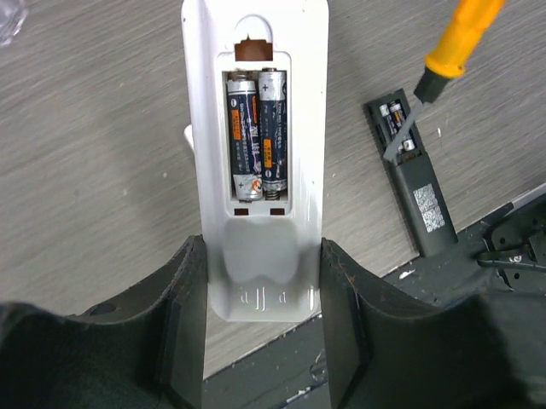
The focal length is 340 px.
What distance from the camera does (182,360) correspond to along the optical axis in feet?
0.300

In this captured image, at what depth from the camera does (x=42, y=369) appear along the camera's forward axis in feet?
0.135

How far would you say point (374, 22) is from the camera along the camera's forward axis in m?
0.293

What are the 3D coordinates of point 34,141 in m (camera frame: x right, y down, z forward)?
(-0.184, -0.050, 0.254)

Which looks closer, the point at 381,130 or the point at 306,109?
the point at 306,109

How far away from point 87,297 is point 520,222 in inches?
15.69

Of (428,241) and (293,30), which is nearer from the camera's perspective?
(293,30)

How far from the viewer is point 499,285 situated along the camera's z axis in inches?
13.03

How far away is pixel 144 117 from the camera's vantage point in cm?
26.6

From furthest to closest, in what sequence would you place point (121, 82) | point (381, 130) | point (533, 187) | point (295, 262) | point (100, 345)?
point (533, 187) → point (381, 130) → point (121, 82) → point (295, 262) → point (100, 345)

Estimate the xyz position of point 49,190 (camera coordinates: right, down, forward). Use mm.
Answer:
(-175, -12, 258)

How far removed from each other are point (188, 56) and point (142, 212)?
0.186 meters

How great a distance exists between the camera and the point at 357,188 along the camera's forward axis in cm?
30.1

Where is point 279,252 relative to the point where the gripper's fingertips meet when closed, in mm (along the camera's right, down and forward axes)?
(6, 0, -17)

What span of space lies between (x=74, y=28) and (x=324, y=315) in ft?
0.913

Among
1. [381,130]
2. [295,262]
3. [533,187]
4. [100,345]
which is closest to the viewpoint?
[100,345]

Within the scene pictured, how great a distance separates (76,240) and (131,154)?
0.081 m

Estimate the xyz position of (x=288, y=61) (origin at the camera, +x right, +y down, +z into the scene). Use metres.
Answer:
(0.005, -0.048, 0.110)

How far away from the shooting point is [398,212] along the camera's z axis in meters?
0.309

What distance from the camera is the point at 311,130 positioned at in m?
0.118

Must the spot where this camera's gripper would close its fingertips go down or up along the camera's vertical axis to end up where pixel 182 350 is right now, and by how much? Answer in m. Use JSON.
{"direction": "down", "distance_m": 0.021}

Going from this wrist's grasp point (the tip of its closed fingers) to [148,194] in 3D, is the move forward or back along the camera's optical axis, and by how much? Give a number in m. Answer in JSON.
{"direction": "forward", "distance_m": 0.122}

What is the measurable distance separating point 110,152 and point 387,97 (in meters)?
0.236

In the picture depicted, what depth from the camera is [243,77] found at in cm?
11.2

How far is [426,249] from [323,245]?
0.697ft

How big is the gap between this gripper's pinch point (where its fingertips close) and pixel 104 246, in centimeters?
17.9
